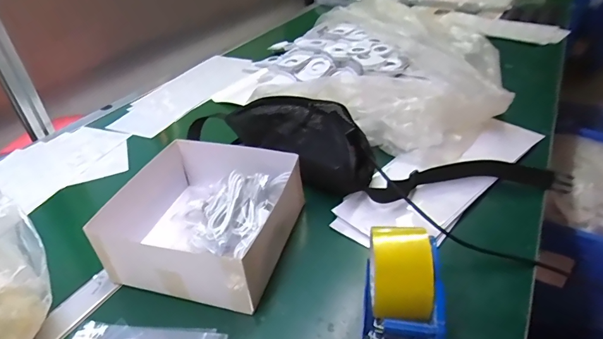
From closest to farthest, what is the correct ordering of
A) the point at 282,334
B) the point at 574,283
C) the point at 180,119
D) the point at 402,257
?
1. the point at 402,257
2. the point at 282,334
3. the point at 180,119
4. the point at 574,283

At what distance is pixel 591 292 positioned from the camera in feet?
3.116

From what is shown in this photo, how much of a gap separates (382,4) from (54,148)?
875 mm

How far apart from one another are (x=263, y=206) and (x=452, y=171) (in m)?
0.295

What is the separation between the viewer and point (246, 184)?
1.749 feet

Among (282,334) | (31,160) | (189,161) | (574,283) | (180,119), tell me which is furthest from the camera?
(574,283)

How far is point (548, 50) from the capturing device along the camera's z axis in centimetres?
107.0

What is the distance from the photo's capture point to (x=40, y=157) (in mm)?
756

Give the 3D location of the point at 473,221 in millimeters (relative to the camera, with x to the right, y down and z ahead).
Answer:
(241, 72, 541)

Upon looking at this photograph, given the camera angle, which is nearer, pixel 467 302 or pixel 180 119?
pixel 467 302

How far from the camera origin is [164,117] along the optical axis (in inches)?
34.55

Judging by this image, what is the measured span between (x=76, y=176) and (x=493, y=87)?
75.6cm

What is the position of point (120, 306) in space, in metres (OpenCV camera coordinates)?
(-0.216, 0.163, 0.461)

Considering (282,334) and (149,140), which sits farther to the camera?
(149,140)

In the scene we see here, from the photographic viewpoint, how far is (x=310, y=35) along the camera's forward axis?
1026 mm

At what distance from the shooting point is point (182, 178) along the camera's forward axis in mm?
621

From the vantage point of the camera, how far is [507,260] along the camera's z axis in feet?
1.548

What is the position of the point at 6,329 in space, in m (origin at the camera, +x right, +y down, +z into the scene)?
(-0.292, 0.158, 0.382)

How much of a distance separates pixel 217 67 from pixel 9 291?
31.53 inches

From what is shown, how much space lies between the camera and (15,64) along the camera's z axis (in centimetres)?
75.2

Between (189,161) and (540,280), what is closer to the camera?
(189,161)

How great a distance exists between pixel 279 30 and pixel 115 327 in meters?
1.509

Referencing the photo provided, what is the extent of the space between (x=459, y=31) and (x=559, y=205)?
1.700 ft
